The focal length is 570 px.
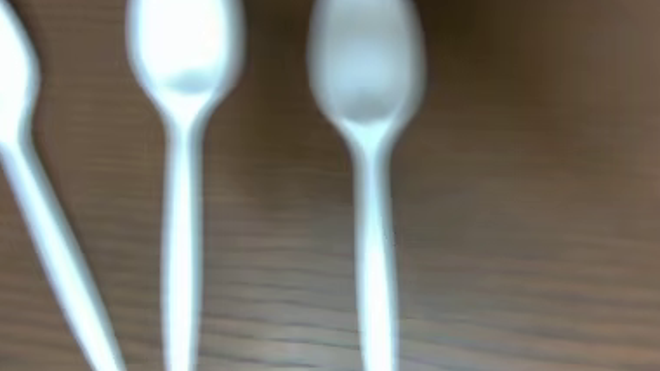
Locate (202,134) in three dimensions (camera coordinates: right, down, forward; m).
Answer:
(-0.049, -0.019, 0.225)

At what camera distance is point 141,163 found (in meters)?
0.23

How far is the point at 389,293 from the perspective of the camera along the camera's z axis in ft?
0.72

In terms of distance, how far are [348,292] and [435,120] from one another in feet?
0.25

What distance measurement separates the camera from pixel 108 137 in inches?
8.96

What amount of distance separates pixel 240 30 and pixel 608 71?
14.2cm

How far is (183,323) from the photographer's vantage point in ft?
0.74

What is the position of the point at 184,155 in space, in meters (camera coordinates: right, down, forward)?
(-0.056, -0.011, 0.225)

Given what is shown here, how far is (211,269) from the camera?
8.88 inches

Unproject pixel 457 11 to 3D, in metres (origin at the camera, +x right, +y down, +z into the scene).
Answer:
(0.049, -0.066, 0.219)

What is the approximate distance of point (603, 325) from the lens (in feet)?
0.71

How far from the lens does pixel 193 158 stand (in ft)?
0.74

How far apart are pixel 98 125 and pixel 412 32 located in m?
0.13

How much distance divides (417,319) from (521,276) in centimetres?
4.5

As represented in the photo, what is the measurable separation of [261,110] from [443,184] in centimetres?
7.6

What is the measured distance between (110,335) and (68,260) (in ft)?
0.11

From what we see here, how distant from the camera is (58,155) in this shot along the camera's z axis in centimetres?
22.9

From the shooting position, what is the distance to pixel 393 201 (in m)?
0.22
